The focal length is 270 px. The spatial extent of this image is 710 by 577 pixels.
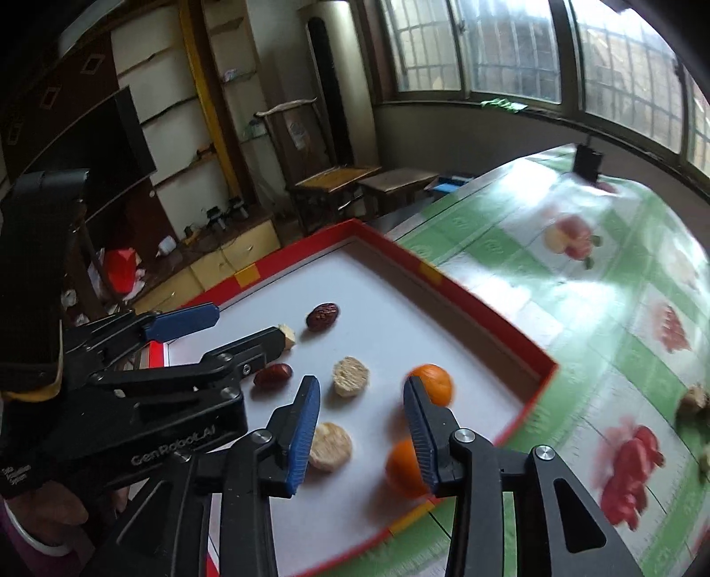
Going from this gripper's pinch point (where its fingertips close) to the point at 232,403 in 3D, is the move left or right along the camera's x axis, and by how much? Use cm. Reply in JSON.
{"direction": "left", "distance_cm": 4.4}

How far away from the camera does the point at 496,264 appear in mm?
265

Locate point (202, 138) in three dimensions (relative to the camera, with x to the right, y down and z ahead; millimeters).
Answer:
(-1033, -1177, 1326)

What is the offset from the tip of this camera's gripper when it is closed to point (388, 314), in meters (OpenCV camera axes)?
(0.025, -0.038, 0.105)

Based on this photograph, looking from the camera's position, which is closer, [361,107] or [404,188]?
[404,188]

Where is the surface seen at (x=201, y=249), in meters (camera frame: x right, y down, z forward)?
(-0.958, -0.403, 1.456)

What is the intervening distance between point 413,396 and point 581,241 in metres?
0.322

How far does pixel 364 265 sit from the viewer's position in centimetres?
28.4

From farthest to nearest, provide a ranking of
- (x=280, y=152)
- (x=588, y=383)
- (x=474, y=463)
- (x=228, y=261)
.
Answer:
1. (x=228, y=261)
2. (x=280, y=152)
3. (x=588, y=383)
4. (x=474, y=463)

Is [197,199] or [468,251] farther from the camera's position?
[197,199]

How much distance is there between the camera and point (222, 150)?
140.7 cm

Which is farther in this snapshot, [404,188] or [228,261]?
[228,261]

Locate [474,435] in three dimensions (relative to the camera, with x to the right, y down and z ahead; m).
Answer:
(0.036, 0.037, 0.074)

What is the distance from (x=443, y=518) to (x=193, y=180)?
2053 mm

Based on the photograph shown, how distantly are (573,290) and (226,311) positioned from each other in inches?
14.65

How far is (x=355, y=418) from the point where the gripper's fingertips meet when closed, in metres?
0.054

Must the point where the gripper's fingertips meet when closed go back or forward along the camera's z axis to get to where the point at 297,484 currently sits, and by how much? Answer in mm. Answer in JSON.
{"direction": "back", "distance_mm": 60}

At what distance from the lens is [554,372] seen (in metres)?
0.144

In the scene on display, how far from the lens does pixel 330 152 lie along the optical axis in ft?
5.212

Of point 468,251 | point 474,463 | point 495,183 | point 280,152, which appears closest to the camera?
point 474,463

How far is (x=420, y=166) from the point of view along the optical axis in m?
1.592

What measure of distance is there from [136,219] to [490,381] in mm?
2046

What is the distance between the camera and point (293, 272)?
295 mm

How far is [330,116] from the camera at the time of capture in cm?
143.6

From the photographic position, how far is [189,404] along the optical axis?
80 mm

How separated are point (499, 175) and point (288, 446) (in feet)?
1.397

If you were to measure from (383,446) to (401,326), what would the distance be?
0.100 m
